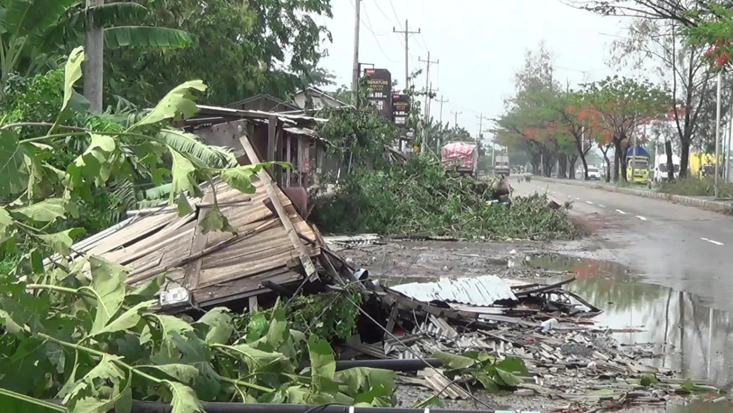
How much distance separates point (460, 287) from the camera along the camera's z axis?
997 centimetres

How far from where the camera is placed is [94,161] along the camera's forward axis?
3.40m

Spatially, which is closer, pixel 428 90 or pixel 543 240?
pixel 543 240

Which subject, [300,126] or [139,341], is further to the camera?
[300,126]

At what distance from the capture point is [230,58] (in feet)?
80.8

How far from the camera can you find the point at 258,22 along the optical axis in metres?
29.9

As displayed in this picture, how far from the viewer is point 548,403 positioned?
21.2 feet

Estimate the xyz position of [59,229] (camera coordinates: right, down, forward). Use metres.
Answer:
(-3.66, 0.28, 9.97)

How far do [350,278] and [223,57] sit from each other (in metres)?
18.1

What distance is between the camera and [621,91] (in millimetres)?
58062

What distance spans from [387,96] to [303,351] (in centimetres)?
3666

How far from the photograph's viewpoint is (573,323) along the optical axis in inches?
381

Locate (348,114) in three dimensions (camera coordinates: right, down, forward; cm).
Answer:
(-46, -234, 2136)

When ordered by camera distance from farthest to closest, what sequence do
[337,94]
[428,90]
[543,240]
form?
[337,94] > [428,90] > [543,240]

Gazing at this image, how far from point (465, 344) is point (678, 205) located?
30143 mm

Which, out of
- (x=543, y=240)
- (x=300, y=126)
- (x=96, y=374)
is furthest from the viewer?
(x=543, y=240)

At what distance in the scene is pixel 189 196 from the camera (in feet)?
11.9

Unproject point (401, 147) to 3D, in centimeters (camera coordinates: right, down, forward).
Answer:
(173, -295, 4200)

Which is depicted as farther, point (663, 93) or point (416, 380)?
point (663, 93)

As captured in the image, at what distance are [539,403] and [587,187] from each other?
5471cm

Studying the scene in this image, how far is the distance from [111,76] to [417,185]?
889 centimetres

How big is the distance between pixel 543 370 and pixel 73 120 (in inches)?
237

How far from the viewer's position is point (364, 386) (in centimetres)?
439
